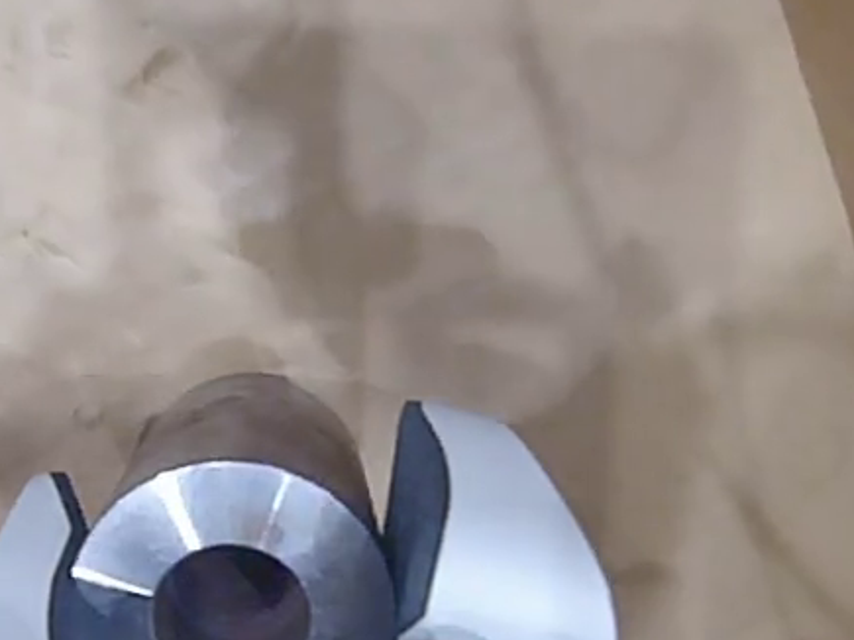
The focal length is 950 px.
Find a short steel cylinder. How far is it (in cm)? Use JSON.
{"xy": [236, 623], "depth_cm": 11.4}
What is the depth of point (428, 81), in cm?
13.8
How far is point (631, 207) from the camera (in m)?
0.146
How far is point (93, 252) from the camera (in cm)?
14.8
